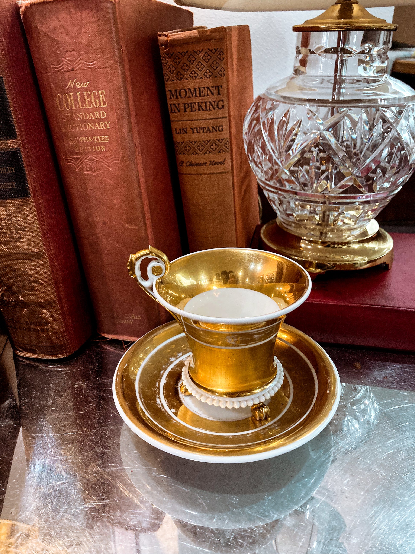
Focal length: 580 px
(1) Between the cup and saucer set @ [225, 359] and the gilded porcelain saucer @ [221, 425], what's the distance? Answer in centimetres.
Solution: 3.9 centimeters
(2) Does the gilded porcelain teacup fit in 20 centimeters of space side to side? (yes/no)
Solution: yes
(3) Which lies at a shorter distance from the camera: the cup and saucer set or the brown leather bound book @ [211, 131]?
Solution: the cup and saucer set
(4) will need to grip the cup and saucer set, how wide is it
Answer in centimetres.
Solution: 13.1 centimeters
